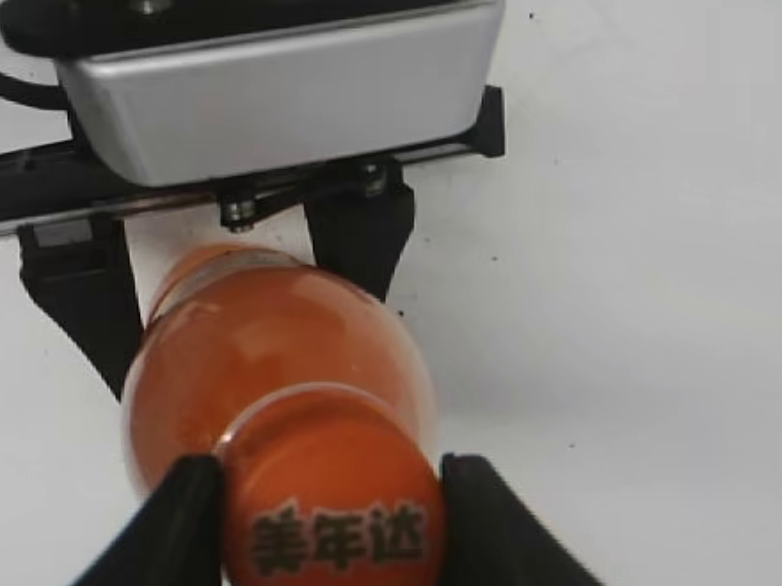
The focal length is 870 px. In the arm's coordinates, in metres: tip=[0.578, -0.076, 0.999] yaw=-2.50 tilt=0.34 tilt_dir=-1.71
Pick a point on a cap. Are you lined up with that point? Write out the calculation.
Cap: at (333, 528)
Spot straight below the gripper: (333, 528)
Gap right in the picture ~ -0.003 m
Gap up in the picture ~ 0.006 m
Picture right, in the arm's axes = (cos(yaw), sin(yaw)) = (cos(-2.50), sin(-2.50)) = (-0.801, -0.598)
Picture up, in the arm's axes = (-sin(yaw), cos(yaw)) = (0.598, -0.801)
Move = gap right * picture right + gap up * picture up = -0.003 * (-0.801, -0.598) + 0.006 * (0.598, -0.801) = (0.006, -0.003) m
Target = tip + move = (0.578, -0.076) + (0.006, -0.003) = (0.584, -0.079) m
Length of the move = sqrt(0.006**2 + (-0.003)**2) = 0.007 m
Lined up (within 0.02 m)? 0.007 < 0.02, so yes
